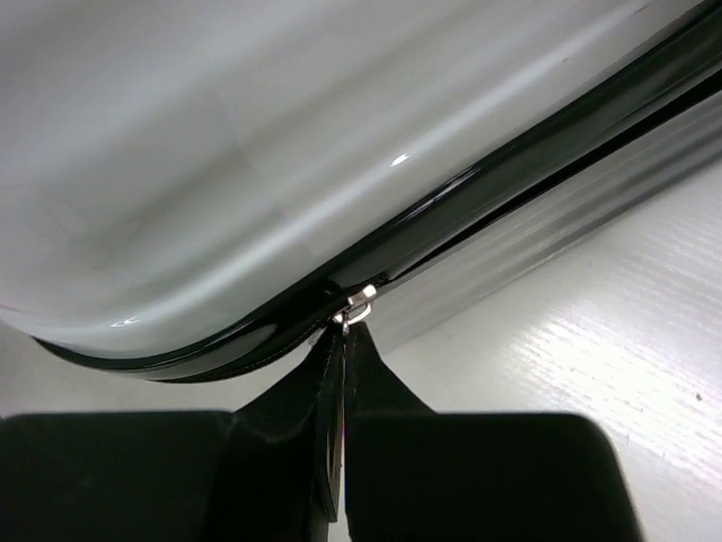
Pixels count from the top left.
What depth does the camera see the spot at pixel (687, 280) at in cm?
22.8 cm
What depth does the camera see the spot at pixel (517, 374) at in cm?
22.7 cm
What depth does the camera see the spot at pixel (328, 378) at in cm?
9.6 cm
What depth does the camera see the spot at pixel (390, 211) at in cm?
11.9 cm
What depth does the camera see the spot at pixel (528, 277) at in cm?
24.6 cm
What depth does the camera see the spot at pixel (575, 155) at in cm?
12.7 cm
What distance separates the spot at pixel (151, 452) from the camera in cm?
3.2 cm
